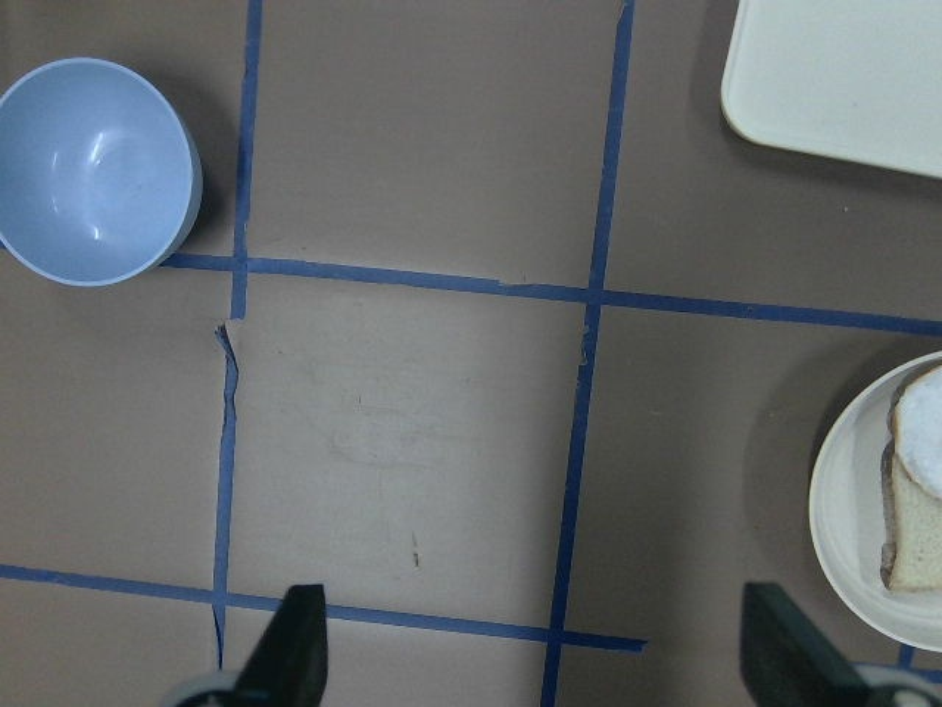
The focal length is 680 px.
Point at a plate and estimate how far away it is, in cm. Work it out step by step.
Location: (845, 500)
Edges: (875, 382), (875, 628)
Apparent span = 628 - 382 = 246 px
Physical span ≈ 16.0 cm
Distance from the camera = focal length · physical span / apparent span = 680 · 16.0 / 246 = 44.2 cm
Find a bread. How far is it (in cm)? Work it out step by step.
Location: (910, 567)
Edges: (911, 380), (911, 591)
Apparent span = 591 - 380 = 211 px
Physical span ≈ 13.9 cm
Distance from the camera = focal length · physical span / apparent span = 680 · 13.9 / 211 = 44.8 cm
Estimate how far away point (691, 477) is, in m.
0.465
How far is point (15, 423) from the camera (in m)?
0.485
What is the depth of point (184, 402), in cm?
47.8
